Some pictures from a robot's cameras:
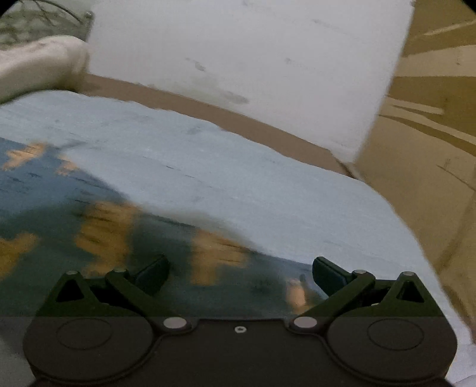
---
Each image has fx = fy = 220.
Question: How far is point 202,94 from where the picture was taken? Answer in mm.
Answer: Approximately 1257 mm.

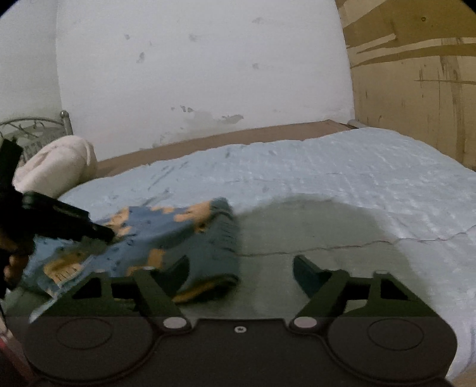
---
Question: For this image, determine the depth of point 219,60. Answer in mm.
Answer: Approximately 1211 mm.

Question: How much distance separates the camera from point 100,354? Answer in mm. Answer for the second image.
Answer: Approximately 36 mm.

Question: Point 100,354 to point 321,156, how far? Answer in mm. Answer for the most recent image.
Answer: Approximately 471 mm.

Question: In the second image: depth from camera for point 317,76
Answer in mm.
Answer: Approximately 1172 mm.

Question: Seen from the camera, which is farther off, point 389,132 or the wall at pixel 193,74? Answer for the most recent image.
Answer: The wall at pixel 193,74.

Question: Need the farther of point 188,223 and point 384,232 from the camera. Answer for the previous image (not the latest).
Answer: Point 384,232.

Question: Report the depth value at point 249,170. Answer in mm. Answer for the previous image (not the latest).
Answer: Approximately 364 mm.

